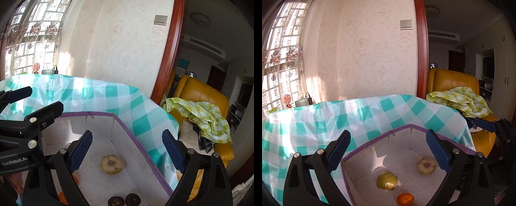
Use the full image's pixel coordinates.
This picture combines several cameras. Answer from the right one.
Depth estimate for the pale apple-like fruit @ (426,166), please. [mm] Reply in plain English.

The pale apple-like fruit @ (426,166) appears at a camera distance of 230mm.

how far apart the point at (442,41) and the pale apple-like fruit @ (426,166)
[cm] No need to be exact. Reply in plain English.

The estimated distance from the pale apple-like fruit @ (426,166) to the point at (442,41) is 494cm.

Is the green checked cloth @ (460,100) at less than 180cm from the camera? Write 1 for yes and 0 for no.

1

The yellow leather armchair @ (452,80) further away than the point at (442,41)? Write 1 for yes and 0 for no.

0

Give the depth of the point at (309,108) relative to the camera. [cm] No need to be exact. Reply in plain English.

In camera coordinates, the point at (309,108) has a depth of 32cm.

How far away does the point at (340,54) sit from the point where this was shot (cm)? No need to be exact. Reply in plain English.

The distance between the lens and the point at (340,54) is 78cm.

